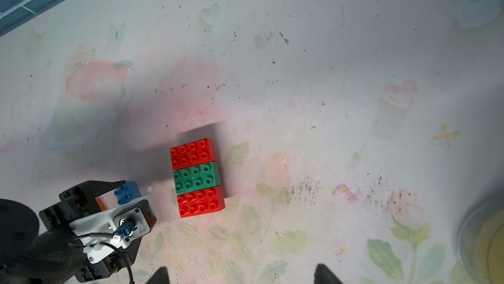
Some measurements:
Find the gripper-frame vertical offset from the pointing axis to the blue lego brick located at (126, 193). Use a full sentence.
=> The TCP, moving up or down in the tool frame to center on the blue lego brick located at (126, 193), needs to go 112 mm down.
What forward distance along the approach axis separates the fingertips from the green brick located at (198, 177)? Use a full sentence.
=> To be level with the green brick located at (198, 177), the gripper must still advance 183 mm.
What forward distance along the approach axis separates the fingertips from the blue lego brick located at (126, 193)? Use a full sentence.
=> To be level with the blue lego brick located at (126, 193), the gripper must still advance 213 mm.
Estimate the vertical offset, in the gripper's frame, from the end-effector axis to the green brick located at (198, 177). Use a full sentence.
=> In the end effector's frame, the vertical correction needed to align with the green brick located at (198, 177) is 64 mm down.
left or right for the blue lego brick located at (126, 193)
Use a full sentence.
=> Aligning the TCP with the blue lego brick located at (126, 193) requires a shift to the left.
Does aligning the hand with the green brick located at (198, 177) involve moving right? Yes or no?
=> No
